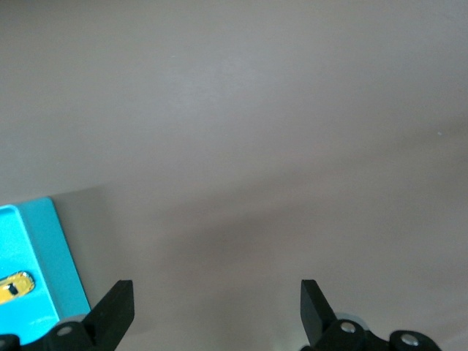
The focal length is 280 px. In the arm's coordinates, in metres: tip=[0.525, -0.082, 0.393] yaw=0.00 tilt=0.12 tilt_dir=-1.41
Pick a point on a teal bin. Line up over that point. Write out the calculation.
Teal bin: pixel (33, 244)
Where the gripper would land: (227, 169)
Gap right in the image ~ -0.321 m
Gap up in the image ~ -0.101 m
Image right, in the arm's axes = (cos(yaw), sin(yaw)) = (cos(0.00), sin(0.00)) = (1.000, 0.000)
Image up, in the arm's axes = (-sin(yaw), cos(yaw)) = (0.000, 1.000)
Move = gap right * image right + gap up * image up = -0.321 * (1.000, 0.000) + (-0.101) * (0.000, 1.000) = (-0.321, -0.101) m
Target = tip + move = (0.525, -0.082) + (-0.321, -0.101) = (0.204, -0.183) m
Length of the move = sqrt((-0.321)**2 + (-0.101)**2) = 0.337 m
Already lined up (within 0.02 m)? 0.337 >= 0.02, so no
